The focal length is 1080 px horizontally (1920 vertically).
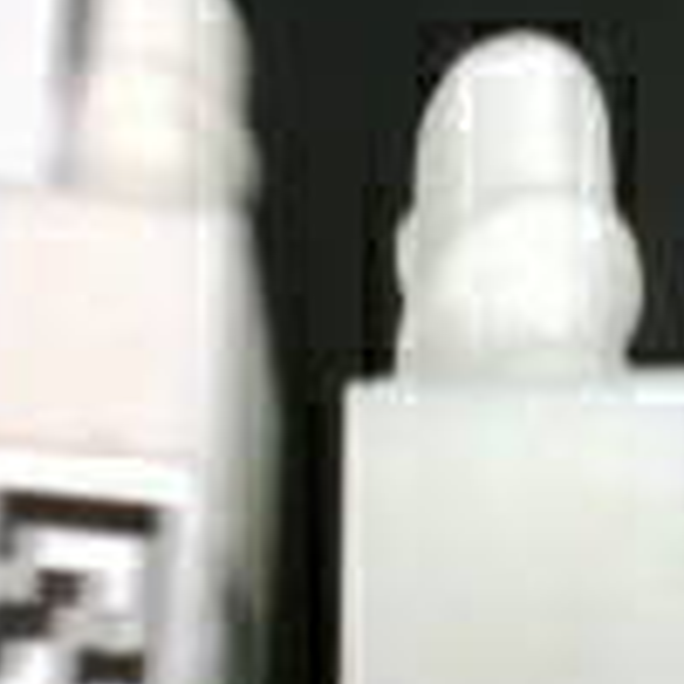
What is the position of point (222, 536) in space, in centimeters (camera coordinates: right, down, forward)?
(-1.4, 1.3, 12.5)

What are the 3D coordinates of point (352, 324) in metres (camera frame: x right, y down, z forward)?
(0.002, -0.001, 0.163)

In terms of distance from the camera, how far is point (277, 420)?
0.517 feet

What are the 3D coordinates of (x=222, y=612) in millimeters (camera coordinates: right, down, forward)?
(-14, 17, 125)

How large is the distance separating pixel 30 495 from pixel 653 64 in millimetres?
103

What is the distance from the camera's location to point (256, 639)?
14.4cm

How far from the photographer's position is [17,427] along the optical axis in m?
0.127

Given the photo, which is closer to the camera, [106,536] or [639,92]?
[106,536]

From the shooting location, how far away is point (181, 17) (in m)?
0.150

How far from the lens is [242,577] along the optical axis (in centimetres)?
13.4

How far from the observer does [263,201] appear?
17.0 centimetres

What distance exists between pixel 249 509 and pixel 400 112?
0.169 feet

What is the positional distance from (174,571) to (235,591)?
0.012 m

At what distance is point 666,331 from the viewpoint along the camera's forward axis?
0.526 feet

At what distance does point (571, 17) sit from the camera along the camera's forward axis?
0.176 m

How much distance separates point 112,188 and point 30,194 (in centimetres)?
1.1

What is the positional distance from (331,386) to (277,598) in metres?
0.020

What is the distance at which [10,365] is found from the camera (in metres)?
0.129
